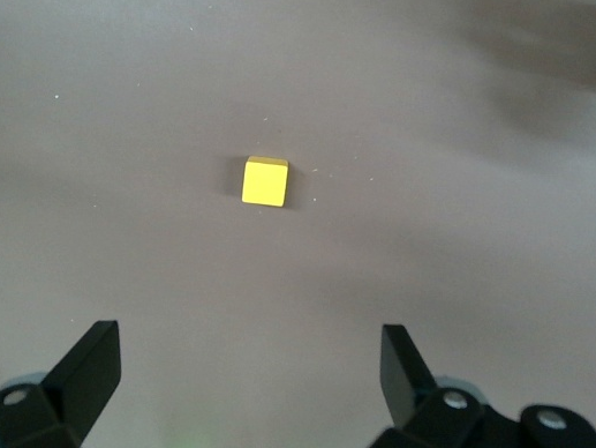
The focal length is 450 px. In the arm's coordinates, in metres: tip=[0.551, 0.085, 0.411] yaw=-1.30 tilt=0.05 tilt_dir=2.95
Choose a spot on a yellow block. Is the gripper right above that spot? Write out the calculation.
Yellow block: pixel (264, 181)
Where the gripper would land: (278, 175)
Gap right in the picture ≈ -0.016 m
Gap up in the picture ≈ -0.008 m
Picture right, in the arm's axes = (cos(yaw), sin(yaw)) = (cos(-1.30), sin(-1.30)) = (0.267, -0.964)
Picture up, in the arm's axes = (-sin(yaw), cos(yaw)) = (0.964, 0.267)
Move = gap right × picture right + gap up × picture up = -0.016 × (0.267, -0.964) + (-0.008) × (0.964, 0.267) = (-0.012, 0.013) m
New position = tip + move = (0.551, 0.085) + (-0.012, 0.013) = (0.539, 0.098) m
Distance to move = √((-0.012)² + 0.013²) = 0.018 m
Lined up (within 0.02 m)? 0.018 < 0.02, so yes
